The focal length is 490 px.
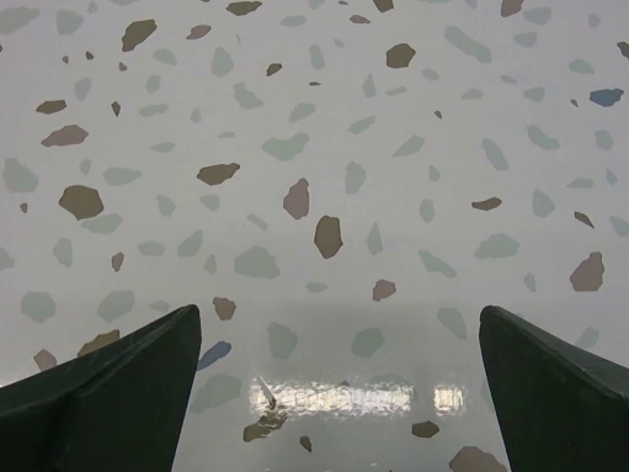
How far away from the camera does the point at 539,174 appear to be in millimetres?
228

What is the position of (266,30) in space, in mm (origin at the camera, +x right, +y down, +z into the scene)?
(-26, -110, 267)

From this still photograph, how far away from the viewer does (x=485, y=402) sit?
0.183m

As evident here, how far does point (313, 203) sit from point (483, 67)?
12.1cm

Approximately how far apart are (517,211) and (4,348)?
0.226m

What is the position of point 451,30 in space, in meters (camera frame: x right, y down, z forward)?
(0.075, -0.113, 0.266)

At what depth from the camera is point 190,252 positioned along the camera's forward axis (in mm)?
213

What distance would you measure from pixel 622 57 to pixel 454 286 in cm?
17.1

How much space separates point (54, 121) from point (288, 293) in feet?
0.477

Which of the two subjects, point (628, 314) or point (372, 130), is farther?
point (372, 130)

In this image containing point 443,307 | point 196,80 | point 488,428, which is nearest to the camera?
point 488,428

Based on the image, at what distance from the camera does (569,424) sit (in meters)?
0.086

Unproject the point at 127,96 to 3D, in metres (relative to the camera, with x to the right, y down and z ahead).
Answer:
(-0.093, -0.069, 0.249)

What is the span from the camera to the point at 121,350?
105 millimetres

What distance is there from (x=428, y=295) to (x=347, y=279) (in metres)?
0.035

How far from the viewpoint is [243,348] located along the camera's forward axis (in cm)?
19.4

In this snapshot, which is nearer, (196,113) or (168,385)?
(168,385)

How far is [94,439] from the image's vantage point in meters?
0.087

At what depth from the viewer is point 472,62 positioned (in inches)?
10.11

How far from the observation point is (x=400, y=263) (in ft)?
0.687

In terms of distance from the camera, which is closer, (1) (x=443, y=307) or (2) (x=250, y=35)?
(1) (x=443, y=307)

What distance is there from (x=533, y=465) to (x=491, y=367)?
3.4 cm

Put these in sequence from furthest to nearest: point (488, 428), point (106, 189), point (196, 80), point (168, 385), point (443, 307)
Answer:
1. point (196, 80)
2. point (106, 189)
3. point (443, 307)
4. point (488, 428)
5. point (168, 385)
